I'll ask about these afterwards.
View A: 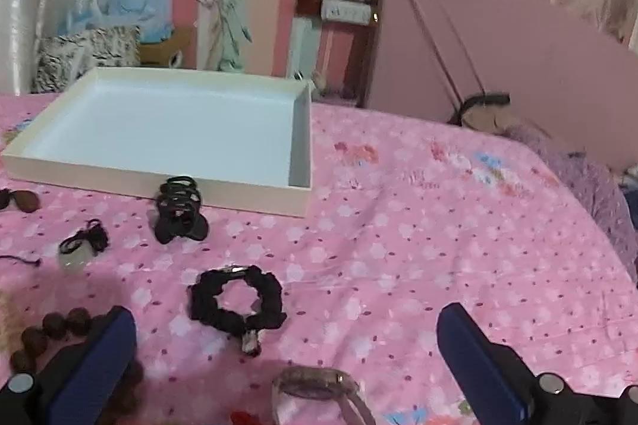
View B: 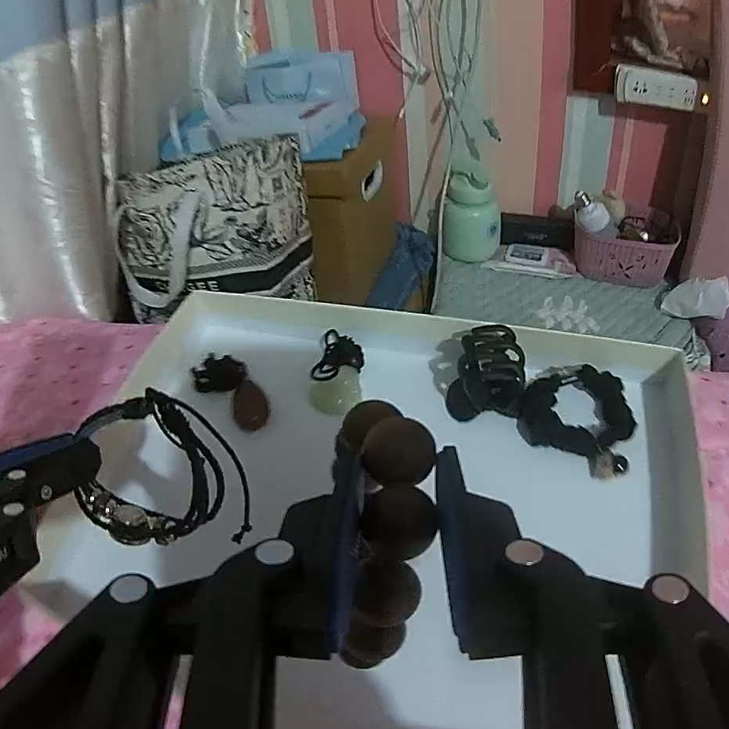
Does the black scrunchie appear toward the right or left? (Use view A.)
left

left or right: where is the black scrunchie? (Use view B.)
right

